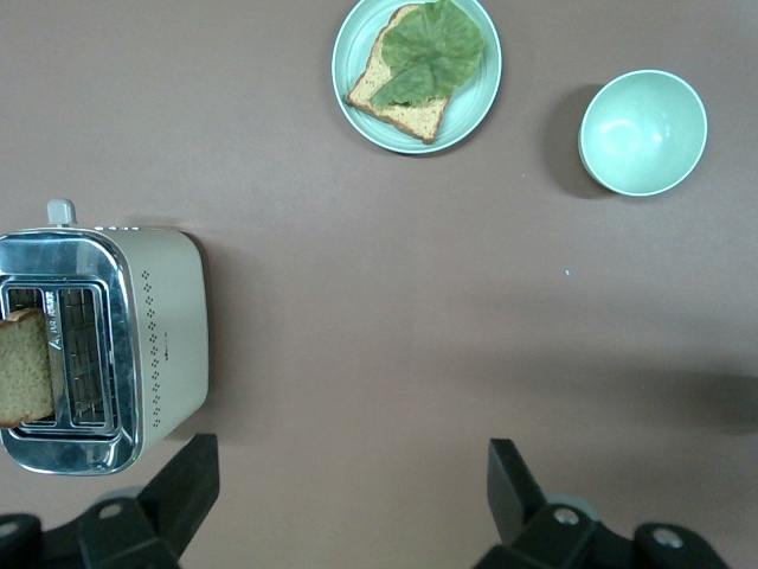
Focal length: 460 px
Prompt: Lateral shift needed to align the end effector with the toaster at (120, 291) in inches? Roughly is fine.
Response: left: 9

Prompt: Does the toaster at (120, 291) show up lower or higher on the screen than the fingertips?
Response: higher

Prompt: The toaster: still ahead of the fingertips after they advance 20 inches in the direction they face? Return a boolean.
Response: false

